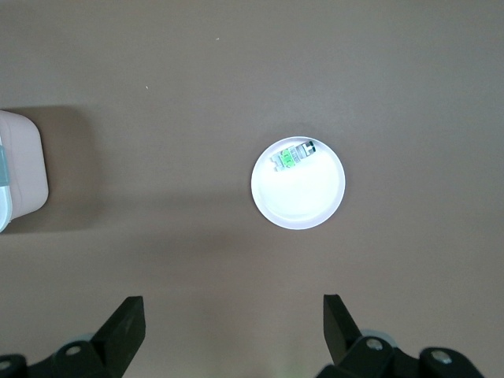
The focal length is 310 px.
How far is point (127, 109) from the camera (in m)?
0.605
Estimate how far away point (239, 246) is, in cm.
63.7
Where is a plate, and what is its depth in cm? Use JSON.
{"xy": [298, 197], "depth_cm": 61.7}
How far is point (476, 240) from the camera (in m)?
0.621
